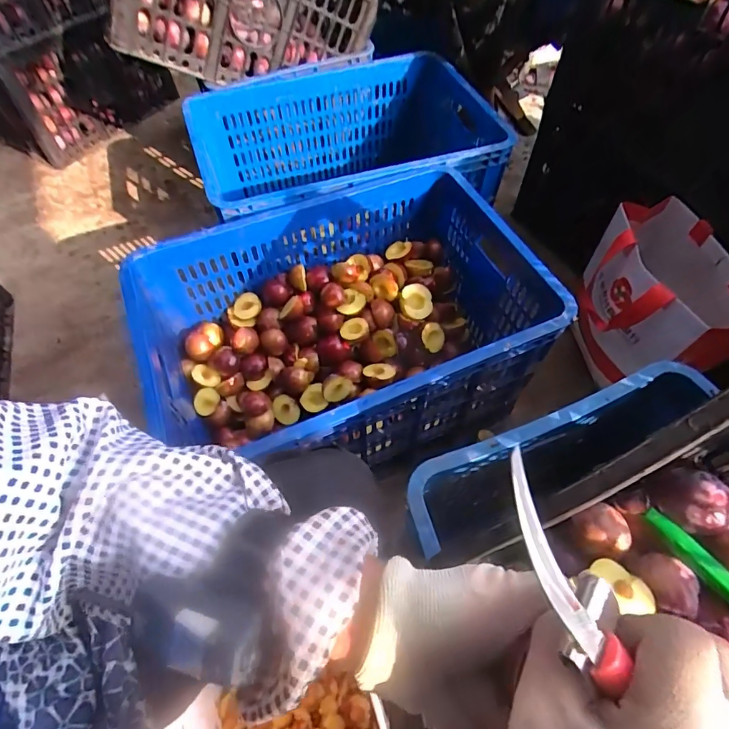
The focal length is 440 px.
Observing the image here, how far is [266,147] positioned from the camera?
0.977m

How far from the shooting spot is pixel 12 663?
0.964 ft

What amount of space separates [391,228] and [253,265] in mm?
260

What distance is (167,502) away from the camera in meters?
0.264

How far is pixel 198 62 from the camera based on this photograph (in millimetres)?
844

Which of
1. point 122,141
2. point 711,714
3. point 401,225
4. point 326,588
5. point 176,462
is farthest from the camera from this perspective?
point 122,141

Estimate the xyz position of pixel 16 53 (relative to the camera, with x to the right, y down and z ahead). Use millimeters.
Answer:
(-739, -660, 937)

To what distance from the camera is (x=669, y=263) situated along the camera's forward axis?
2.502ft

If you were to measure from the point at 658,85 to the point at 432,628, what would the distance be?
86.3cm

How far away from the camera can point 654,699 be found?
0.154 metres

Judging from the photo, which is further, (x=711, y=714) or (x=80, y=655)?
(x=80, y=655)

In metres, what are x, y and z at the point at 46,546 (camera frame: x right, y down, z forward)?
(-0.180, 0.103, 0.249)

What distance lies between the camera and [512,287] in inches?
26.37

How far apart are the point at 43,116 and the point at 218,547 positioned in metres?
1.340

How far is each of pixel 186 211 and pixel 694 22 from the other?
1050mm

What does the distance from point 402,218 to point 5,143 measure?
1.216m

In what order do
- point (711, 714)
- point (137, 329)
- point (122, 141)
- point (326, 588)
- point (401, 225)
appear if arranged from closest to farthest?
point (711, 714)
point (326, 588)
point (137, 329)
point (401, 225)
point (122, 141)

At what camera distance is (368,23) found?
3.003ft

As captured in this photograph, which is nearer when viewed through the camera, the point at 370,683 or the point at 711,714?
the point at 711,714

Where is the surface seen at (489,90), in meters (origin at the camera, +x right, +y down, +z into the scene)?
(0.281, -0.616, 0.990)

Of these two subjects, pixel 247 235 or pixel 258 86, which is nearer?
pixel 247 235

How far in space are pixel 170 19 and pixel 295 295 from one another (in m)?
0.511

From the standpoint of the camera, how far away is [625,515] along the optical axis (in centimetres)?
41.7
